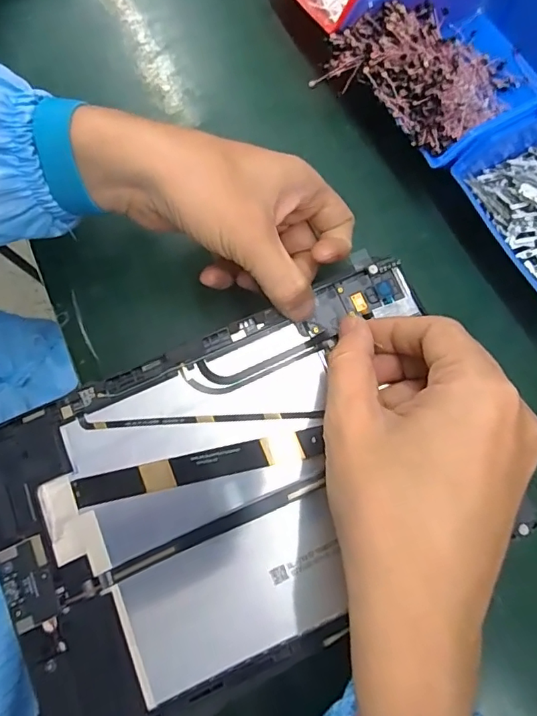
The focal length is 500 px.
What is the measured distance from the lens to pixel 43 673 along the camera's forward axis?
0.789 ft

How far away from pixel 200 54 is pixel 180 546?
33.9 cm

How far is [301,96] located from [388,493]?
289mm

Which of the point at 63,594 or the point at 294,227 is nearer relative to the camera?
the point at 63,594

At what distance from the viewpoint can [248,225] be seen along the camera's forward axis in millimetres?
221

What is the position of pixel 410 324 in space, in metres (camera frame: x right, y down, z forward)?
(0.065, -0.017, 0.226)

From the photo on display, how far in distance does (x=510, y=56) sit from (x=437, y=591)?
361mm

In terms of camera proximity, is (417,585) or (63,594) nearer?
(417,585)

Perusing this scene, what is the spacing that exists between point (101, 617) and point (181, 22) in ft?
1.29

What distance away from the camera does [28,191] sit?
0.781 feet

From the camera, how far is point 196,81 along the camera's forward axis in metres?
0.35

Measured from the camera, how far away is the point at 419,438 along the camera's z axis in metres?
0.18

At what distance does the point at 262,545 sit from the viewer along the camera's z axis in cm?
52.1

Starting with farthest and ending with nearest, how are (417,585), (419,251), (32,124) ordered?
(419,251)
(32,124)
(417,585)

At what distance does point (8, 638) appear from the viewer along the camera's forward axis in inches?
11.11

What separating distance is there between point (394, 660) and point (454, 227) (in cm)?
25.3

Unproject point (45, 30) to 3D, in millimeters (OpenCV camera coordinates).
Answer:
(-178, -261, 364)

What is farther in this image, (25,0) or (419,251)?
(25,0)

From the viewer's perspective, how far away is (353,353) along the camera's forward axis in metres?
0.22

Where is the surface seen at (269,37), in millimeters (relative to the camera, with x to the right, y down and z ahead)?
(1, -252, 359)

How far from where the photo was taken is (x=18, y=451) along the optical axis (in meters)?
0.26

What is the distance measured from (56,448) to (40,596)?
0.215 ft

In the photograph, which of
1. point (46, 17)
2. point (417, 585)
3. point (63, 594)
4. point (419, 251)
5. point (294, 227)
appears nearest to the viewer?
point (417, 585)
